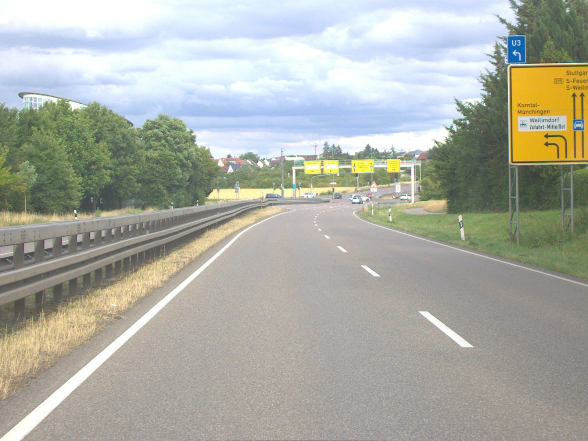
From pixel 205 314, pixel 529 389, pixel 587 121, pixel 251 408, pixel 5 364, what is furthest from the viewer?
pixel 587 121

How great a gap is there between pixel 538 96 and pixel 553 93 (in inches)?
19.6

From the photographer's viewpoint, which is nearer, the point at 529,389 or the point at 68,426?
the point at 68,426

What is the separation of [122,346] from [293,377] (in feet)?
9.30

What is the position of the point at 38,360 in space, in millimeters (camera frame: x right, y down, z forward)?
(-2291, 1247, 11311)

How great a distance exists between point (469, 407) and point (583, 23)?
220 feet

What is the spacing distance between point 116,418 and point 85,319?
613 centimetres

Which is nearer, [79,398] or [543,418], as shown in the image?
[543,418]

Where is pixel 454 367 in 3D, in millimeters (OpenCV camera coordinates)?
(1446, 1321, 11384)

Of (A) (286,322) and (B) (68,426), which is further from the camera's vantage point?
(A) (286,322)

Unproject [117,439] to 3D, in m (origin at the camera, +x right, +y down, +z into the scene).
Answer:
(-1.12, 1.38, 7.98)

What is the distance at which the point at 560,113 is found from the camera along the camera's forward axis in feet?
135

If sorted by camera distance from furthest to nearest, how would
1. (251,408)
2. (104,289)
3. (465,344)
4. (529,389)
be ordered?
(104,289)
(465,344)
(529,389)
(251,408)

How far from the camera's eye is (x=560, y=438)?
799cm

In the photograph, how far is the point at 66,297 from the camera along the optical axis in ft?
59.0

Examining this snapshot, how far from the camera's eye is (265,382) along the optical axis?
10411mm

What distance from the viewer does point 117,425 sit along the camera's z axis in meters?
8.45

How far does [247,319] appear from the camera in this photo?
15.9 m

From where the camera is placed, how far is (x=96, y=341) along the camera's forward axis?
13157 millimetres

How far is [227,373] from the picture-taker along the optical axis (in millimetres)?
10961

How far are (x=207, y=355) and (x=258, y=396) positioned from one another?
271 centimetres

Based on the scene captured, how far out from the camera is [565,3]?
73.3m

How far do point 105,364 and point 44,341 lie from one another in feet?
3.02
